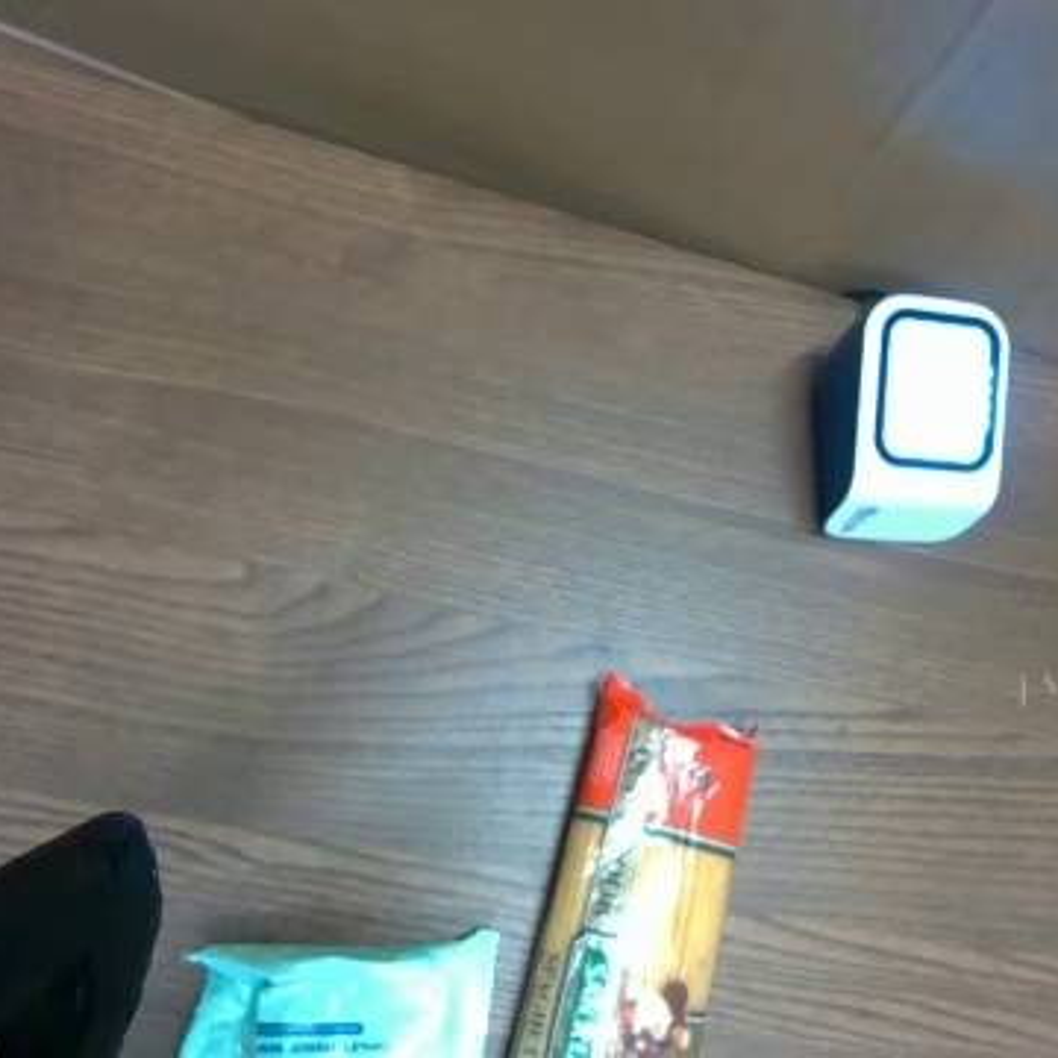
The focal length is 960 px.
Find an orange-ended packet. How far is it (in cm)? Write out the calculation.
Pixel: (618, 994)
Edge pixels: (561, 864), (723, 906)
Span in the image = sqrt((723 - 561)**2 + (906 - 864)**2) = 167 px
Real span ~ 8.0 cm
Depth = focal length * real span / span in the image = 960 * 8.0 / 167 = 46.0 cm
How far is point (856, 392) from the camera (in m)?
0.517
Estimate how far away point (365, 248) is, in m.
0.543
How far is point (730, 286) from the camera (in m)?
0.599
